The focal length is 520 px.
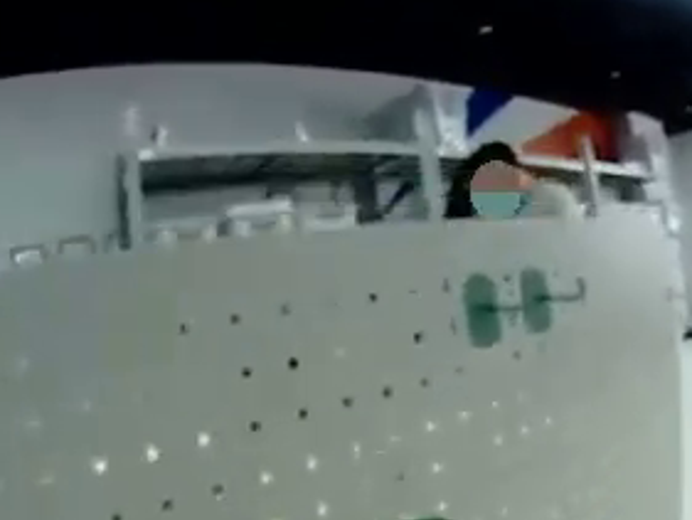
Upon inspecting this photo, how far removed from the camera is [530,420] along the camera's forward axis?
0.33 metres

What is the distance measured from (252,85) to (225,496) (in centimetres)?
300.7

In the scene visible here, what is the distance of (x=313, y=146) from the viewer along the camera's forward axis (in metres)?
2.49

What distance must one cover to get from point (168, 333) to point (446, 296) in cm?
16.0

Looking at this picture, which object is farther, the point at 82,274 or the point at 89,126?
the point at 89,126

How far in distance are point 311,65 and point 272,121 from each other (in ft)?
1.66

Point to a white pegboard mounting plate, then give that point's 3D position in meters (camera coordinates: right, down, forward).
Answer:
[193,481], at (-0.074, 0.099, 0.221)

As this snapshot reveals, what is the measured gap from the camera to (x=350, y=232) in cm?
27.9

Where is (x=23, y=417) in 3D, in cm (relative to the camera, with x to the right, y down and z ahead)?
(-14.4, 6.1, 19.0)

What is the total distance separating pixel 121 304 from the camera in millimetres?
220

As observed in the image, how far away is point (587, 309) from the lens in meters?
0.37

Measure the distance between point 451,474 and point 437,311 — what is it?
98 mm

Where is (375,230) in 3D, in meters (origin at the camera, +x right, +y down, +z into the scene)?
(0.016, -0.016, 0.287)

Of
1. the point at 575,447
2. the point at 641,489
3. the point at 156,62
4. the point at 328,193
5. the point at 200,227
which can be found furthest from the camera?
the point at 328,193

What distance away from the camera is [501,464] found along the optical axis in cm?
30.9

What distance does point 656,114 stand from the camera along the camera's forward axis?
4.33 meters

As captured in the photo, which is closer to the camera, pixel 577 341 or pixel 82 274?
pixel 82 274

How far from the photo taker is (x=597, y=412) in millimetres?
362

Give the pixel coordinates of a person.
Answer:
(493, 188)
